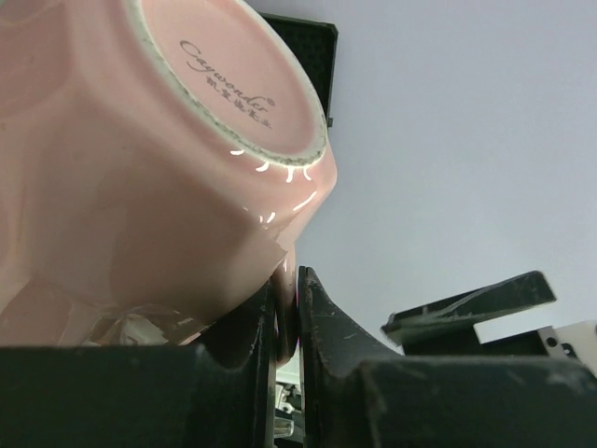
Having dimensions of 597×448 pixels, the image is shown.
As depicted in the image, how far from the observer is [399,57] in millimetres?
713

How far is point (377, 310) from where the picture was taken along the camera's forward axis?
88.6cm

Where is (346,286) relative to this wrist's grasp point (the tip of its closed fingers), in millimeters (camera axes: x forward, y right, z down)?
(729, 107, 115)

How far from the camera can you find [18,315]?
95 millimetres

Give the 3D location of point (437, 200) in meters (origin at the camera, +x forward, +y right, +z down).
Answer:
(0.785, 0.269, -0.046)

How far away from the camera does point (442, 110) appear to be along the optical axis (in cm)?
73.1

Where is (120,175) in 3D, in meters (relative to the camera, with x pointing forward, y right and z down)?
(0.076, -0.034, -0.009)

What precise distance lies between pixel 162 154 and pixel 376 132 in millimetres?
727

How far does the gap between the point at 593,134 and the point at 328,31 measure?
492mm

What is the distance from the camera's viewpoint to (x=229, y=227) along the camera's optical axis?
0.271 feet

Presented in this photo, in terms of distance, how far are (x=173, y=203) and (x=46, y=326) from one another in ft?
0.161

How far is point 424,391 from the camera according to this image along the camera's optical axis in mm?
39

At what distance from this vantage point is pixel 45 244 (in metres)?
0.085

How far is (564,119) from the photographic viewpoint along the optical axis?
0.704 m

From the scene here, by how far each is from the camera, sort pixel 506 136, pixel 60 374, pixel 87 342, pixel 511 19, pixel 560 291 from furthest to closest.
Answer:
pixel 560 291, pixel 506 136, pixel 511 19, pixel 87 342, pixel 60 374

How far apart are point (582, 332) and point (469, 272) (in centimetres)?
57.9

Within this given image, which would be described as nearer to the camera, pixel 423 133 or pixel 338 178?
pixel 423 133

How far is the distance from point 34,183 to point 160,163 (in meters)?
0.029

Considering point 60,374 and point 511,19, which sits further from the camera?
point 511,19

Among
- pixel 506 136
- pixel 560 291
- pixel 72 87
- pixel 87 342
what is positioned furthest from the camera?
pixel 560 291

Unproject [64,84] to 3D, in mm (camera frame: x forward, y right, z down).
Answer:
(72, -43, -25)

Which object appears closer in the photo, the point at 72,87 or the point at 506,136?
the point at 72,87

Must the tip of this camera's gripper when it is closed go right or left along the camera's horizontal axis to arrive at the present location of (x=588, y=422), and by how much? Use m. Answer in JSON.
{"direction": "right", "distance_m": 0.026}

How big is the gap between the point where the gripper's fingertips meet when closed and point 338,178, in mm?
668

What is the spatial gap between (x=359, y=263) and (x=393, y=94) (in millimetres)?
343

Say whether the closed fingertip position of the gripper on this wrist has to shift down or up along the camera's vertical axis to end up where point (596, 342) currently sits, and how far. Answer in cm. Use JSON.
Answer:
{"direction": "down", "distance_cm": 5.7}

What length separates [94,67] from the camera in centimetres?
7.2
